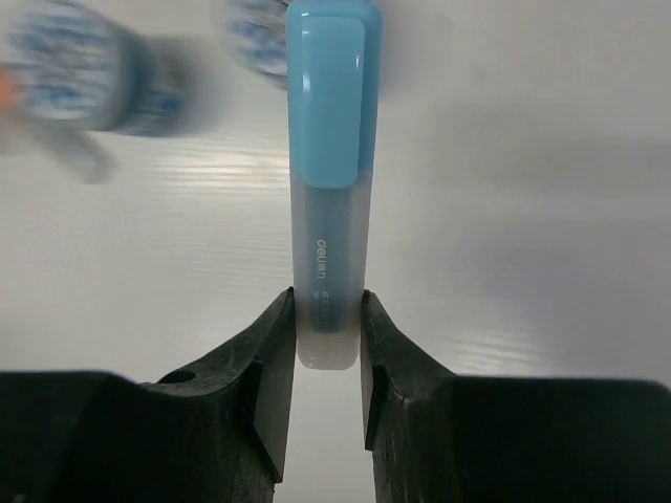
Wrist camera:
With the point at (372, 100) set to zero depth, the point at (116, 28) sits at 0.115 meters.
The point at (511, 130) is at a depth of 0.251 meters.
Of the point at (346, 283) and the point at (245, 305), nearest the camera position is the point at (346, 283).
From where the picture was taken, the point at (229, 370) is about 0.078 meters away.
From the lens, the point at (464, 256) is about 0.268 meters away.
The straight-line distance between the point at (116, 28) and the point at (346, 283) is 0.198 meters.
